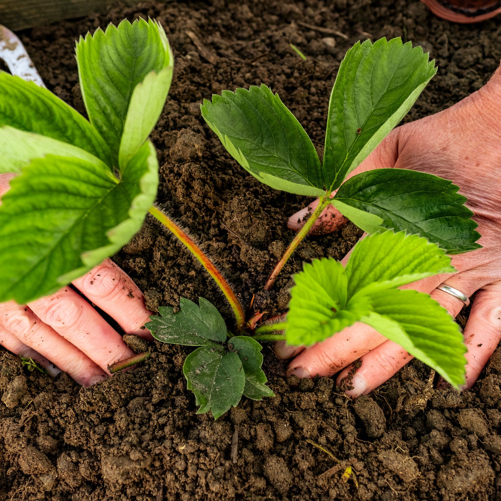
(1) So which is further, the green strawberry leaf at column 10, row 113 or the hairy stem at column 204, row 263? Tell me briefly.
Solution: It would be the hairy stem.
(2) Give me the difference in range between pixel column 357, row 373 and pixel column 24, row 286, the first being farther. No need to be exact. Tell me briefly.
Solution: Pixel column 357, row 373 sits 5in further back.
(3) Pixel column 385, row 95 — depth? No need to be exact. Tell me briefly.
Solution: Close to 11in.
(4) How far is pixel column 24, row 286 to the hairy stem at column 204, row 263? No need to be exact. Tell me briefly.
Solution: My estimate is 4in.
(5) How far is pixel column 373, row 262 from where the picture was taken? No need to be exact. Tell me briefly.
Solution: The camera is 10in from pixel column 373, row 262.
(6) What distance is there between pixel column 385, row 95 and the green strawberry leaf at column 10, row 113? No need to be exact. Tell me briefly.
Solution: They're about 7in apart.
